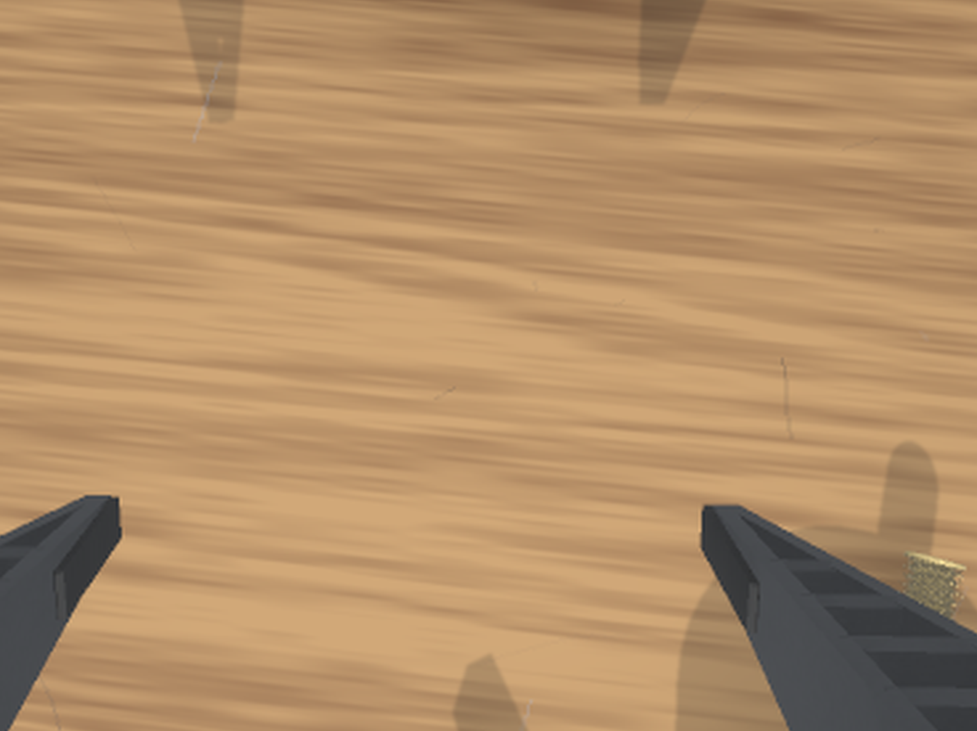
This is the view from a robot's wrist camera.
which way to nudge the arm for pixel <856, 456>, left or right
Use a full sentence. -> Relative to the gripper, pixel <856, 456> is on the right.
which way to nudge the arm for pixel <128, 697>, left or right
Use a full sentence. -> Relative to the gripper, pixel <128, 697> is on the left.
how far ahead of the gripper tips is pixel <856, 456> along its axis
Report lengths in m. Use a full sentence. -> Along the tool axis, pixel <856, 456> sits beyond the tool tip by 0.051 metres.
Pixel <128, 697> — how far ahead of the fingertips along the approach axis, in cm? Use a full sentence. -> Projected onto the approach axis, the distance from the fingertips to pixel <128, 697> comes to 3.0 centimetres.
